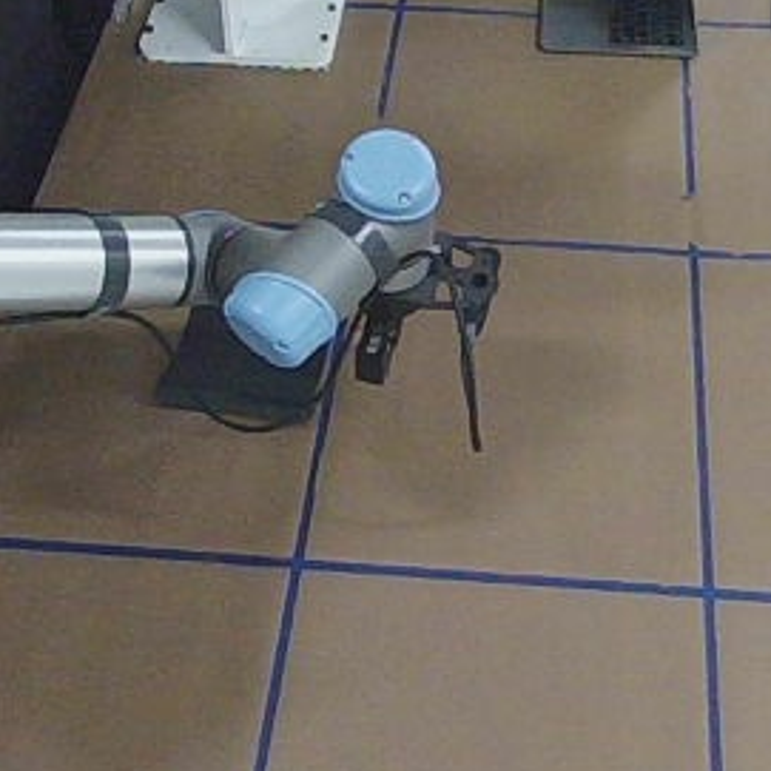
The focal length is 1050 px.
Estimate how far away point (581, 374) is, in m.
1.145
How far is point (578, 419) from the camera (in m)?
1.115
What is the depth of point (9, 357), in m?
1.154
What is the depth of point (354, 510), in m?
1.056
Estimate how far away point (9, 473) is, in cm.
107.9
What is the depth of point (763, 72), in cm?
140.9
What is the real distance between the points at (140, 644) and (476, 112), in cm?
74.1
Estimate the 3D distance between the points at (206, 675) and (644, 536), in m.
0.433
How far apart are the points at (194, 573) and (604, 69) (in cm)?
81.1
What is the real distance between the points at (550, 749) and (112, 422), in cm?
55.8
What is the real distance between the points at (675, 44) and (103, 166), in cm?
76.8
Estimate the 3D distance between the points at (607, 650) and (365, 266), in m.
0.448
